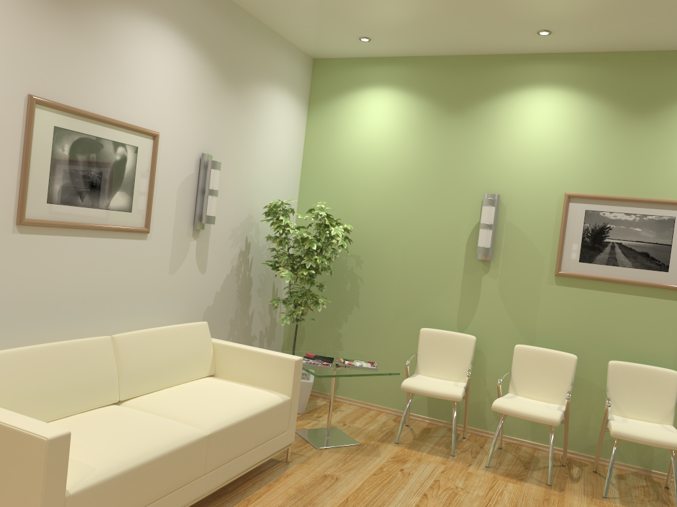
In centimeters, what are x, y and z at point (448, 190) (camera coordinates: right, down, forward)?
(100, -57, 531)

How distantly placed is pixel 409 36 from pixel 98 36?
8.43ft

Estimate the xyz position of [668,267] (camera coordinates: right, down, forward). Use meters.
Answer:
(2.58, 0.11, 4.59)

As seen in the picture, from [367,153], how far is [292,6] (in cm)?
157

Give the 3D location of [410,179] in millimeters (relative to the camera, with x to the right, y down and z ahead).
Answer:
(674, -686, 5455)

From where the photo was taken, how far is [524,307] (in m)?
5.03

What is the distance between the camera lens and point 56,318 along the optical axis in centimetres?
344

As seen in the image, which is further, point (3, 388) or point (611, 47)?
point (611, 47)

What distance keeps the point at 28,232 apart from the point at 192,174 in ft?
4.65

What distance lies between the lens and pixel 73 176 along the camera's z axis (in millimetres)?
3430

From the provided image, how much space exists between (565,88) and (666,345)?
7.32 ft

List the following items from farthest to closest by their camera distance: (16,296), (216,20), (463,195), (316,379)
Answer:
(316,379) → (463,195) → (216,20) → (16,296)

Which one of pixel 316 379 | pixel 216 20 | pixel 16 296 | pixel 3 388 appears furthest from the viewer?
pixel 316 379

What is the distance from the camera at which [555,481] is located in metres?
4.28

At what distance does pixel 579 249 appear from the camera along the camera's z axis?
4.85 meters

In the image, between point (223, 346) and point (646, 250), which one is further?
point (646, 250)

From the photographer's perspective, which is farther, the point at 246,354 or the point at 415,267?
the point at 415,267

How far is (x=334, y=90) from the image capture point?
5.79m

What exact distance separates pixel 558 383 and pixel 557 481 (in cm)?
75

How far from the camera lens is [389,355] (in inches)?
217

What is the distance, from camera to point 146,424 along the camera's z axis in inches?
121

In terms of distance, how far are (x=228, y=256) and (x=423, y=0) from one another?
251cm

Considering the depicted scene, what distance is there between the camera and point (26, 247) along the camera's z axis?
3.20 metres
